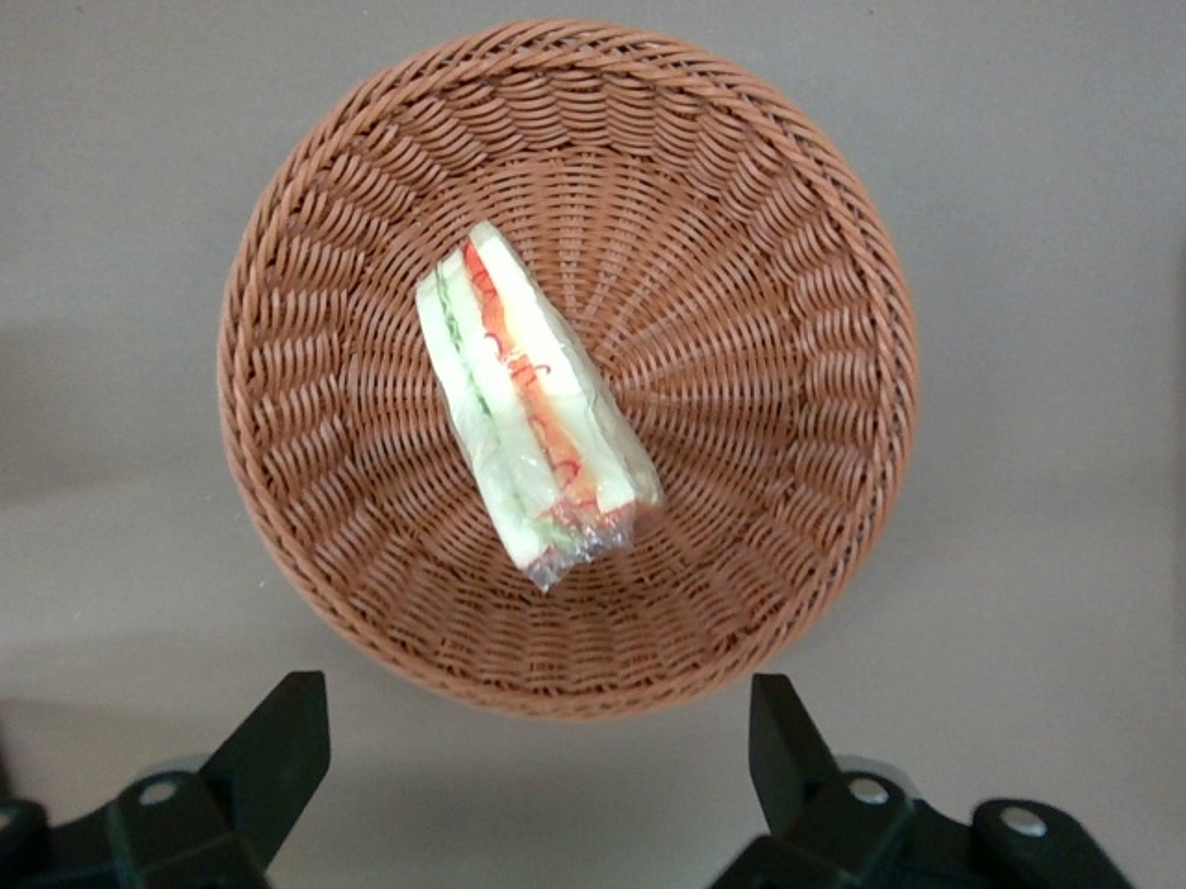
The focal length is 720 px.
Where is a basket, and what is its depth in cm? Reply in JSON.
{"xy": [710, 249], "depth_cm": 32.4}
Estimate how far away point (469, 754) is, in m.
0.40
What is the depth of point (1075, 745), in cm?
39.2
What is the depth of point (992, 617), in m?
0.38
